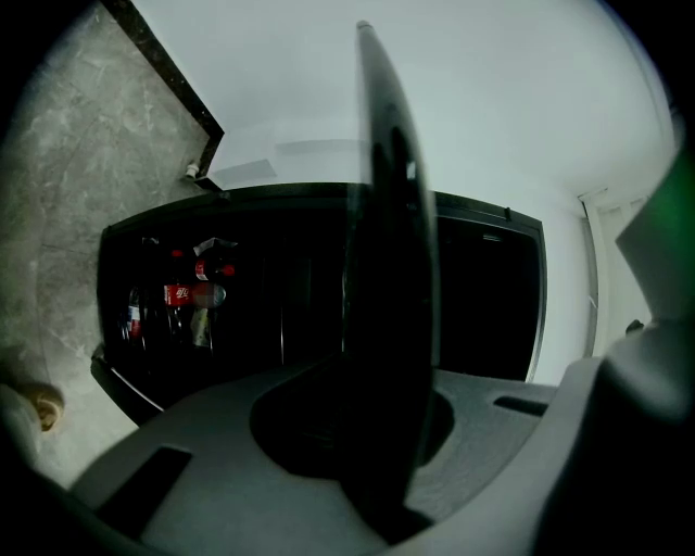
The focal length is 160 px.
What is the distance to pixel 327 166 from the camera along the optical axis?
1.898 feet

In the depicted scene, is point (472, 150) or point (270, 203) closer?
point (270, 203)

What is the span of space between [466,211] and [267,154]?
0.714 meters

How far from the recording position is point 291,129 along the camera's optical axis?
1.724 feet

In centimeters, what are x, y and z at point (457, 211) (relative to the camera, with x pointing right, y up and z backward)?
(13.4, 8.0, -17.0)

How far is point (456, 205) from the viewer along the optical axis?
16.9 cm

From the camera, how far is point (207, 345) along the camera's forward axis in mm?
354

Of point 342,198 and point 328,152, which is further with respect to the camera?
point 328,152

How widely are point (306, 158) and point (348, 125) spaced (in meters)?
0.217

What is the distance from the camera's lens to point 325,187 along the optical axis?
0.557ft

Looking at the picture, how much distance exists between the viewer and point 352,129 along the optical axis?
53.0cm

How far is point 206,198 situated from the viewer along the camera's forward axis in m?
0.167

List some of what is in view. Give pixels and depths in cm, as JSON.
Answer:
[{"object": "shelf", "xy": [311, 272], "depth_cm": 44.5}]

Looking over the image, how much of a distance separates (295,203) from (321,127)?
639mm

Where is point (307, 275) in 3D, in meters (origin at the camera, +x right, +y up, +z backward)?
(-0.109, 0.004, -0.445)

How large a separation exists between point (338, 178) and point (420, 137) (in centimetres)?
39.6

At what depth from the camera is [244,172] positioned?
0.561 metres
